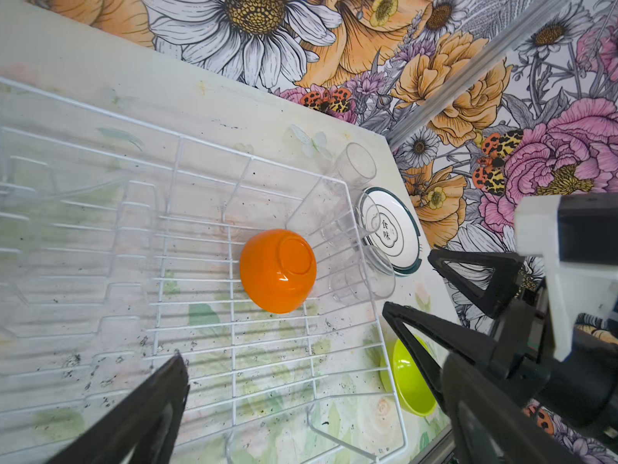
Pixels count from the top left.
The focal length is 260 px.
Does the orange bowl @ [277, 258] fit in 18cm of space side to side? Yes.
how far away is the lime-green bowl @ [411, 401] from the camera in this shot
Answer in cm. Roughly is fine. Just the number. 42
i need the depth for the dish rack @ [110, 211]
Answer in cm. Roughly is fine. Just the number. 32
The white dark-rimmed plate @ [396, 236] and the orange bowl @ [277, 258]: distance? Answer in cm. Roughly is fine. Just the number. 35
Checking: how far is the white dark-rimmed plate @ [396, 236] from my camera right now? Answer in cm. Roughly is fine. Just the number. 60
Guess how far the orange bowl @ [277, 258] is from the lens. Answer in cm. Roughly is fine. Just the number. 34
